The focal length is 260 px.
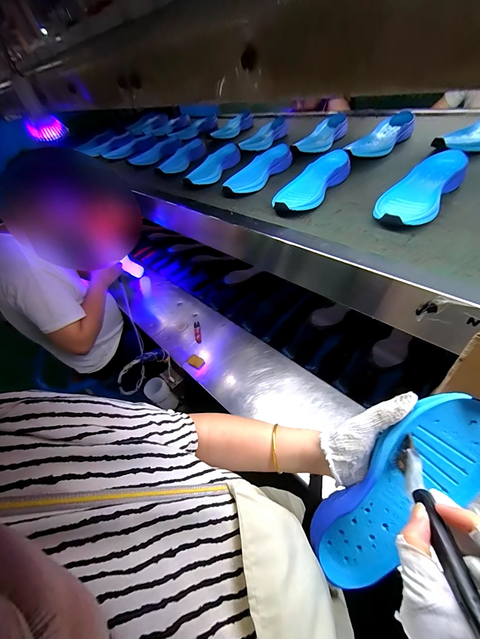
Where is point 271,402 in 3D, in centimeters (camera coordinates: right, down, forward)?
(9.0, 23.3, 72.3)

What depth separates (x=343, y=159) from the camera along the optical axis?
22.59 inches

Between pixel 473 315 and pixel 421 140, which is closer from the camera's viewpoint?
pixel 473 315

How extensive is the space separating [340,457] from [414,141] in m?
0.84

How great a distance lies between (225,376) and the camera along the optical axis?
0.81 metres

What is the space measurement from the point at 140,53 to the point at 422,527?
1.880ft

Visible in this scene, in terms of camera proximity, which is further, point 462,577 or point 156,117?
point 156,117

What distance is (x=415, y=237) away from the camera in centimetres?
42.0

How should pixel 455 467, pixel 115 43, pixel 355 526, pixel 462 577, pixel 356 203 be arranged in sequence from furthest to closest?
pixel 356 203 → pixel 115 43 → pixel 355 526 → pixel 455 467 → pixel 462 577

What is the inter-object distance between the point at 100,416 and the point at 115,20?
20.11 inches

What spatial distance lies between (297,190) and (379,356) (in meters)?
0.47

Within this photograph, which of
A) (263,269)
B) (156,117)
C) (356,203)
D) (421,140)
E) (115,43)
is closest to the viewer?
(115,43)

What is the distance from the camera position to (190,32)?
240 mm

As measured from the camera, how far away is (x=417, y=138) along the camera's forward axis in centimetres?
70.7

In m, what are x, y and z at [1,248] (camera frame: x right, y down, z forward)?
(-0.728, -0.217, 0.781)

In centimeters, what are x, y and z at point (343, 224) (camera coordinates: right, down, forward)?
(19.6, -18.1, 48.4)

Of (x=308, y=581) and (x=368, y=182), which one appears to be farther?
(x=368, y=182)

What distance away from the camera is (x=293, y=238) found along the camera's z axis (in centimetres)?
47.6

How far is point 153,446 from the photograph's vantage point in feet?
0.77

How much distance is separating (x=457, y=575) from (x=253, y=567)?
140 mm

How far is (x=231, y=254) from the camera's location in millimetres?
1242

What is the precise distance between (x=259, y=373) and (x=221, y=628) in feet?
2.03

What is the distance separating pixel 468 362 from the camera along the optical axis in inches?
14.02
